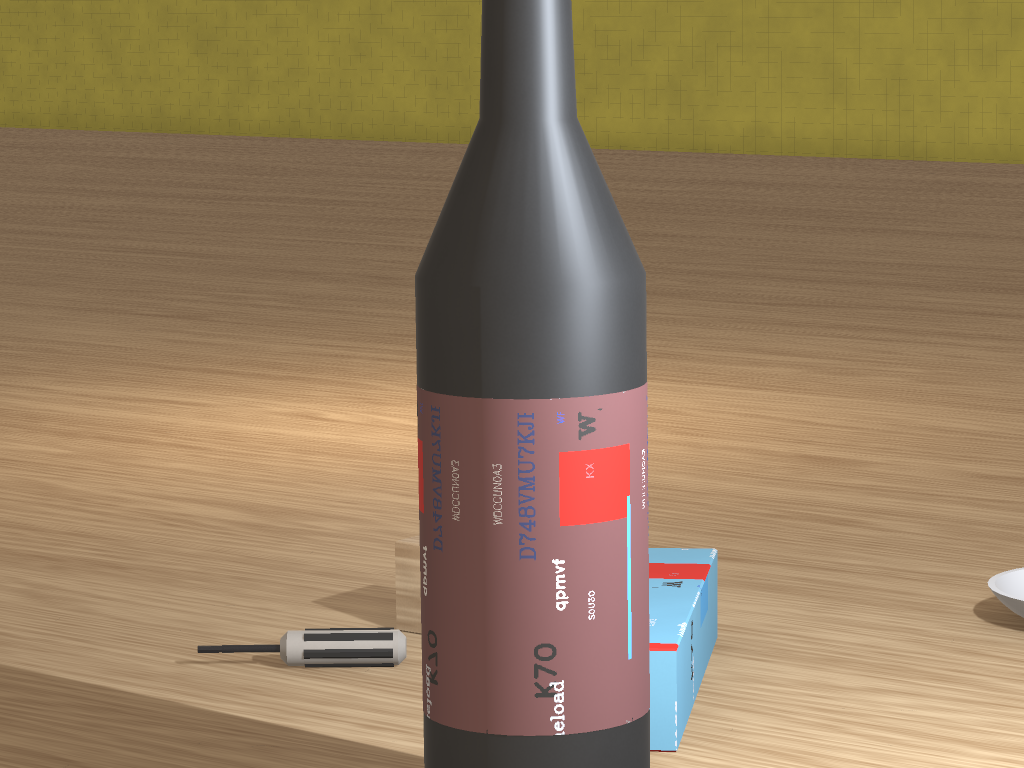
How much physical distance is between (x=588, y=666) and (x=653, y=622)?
168mm

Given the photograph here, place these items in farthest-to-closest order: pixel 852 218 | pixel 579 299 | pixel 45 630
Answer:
pixel 852 218, pixel 45 630, pixel 579 299

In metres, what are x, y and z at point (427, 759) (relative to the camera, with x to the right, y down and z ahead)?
(-0.028, 0.125, 1.033)

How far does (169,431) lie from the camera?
6.158ft

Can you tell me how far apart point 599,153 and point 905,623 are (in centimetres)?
281.0

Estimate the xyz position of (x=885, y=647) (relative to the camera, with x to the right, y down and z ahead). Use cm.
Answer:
(15.5, 11.0, 129.1)

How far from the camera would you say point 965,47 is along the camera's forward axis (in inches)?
151.76

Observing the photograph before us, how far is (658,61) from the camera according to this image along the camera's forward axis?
13.533ft

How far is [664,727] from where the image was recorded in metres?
1.13

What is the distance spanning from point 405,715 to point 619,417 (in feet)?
0.77

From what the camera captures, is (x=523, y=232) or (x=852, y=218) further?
(x=852, y=218)

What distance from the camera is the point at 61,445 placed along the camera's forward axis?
1.83m

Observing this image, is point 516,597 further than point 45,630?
No

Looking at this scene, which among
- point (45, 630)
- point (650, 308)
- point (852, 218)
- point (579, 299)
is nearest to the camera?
point (579, 299)

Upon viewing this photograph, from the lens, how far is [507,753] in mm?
1005

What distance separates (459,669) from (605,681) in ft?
0.16

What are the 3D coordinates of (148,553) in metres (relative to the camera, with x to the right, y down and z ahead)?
(-0.177, 0.082, 1.509)

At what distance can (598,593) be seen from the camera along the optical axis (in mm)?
1003

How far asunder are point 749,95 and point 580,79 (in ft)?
0.88

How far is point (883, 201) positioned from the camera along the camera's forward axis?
10.982ft

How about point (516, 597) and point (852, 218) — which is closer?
point (516, 597)

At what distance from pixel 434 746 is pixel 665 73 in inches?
123.98

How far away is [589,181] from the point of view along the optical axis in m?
1.00
